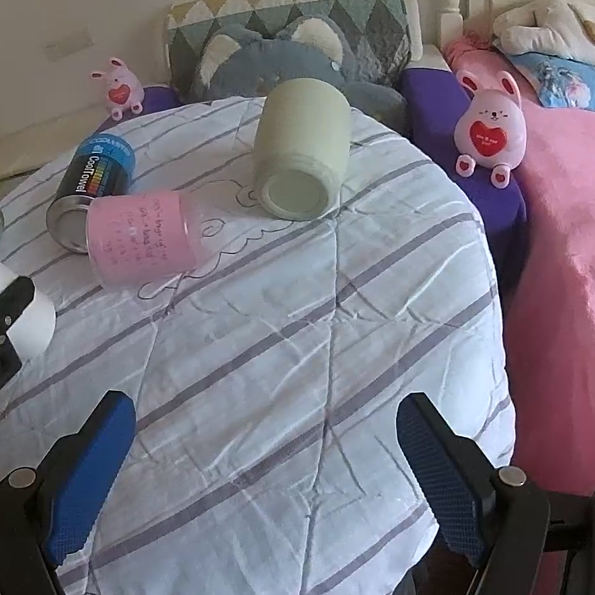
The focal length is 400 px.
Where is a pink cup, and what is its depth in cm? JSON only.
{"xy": [141, 238], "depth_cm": 23.8}
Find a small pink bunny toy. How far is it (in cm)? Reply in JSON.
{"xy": [489, 134], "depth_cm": 45.3}
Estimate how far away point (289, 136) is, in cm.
25.6
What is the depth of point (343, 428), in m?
0.180
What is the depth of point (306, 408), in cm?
19.0
